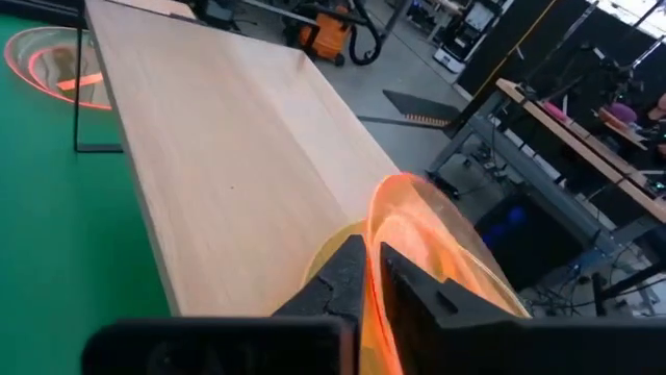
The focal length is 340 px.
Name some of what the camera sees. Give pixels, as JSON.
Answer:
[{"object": "yellowish plate", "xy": [330, 253]}]

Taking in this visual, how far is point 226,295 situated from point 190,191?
0.057m

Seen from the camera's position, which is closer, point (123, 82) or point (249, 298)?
point (249, 298)

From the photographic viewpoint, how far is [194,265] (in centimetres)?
13.9

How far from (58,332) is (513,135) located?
3.075 metres

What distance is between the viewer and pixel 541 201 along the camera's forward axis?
2051mm

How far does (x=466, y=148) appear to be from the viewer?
2795 mm

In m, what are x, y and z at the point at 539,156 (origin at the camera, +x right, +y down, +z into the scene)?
(1.634, -0.258, 2.661)

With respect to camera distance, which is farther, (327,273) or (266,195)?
(266,195)

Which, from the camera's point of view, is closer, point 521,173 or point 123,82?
point 123,82

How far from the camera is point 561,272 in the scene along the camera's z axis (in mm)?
1999

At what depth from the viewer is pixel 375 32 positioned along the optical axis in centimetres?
326.2

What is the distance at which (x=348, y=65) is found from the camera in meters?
3.411

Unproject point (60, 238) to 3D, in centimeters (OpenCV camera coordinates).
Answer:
(-21.2, 3.8, 25.8)

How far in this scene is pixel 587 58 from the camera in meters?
2.418

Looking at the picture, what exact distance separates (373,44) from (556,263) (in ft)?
9.544

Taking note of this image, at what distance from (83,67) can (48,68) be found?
3.2cm

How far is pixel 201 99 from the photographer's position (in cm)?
21.8
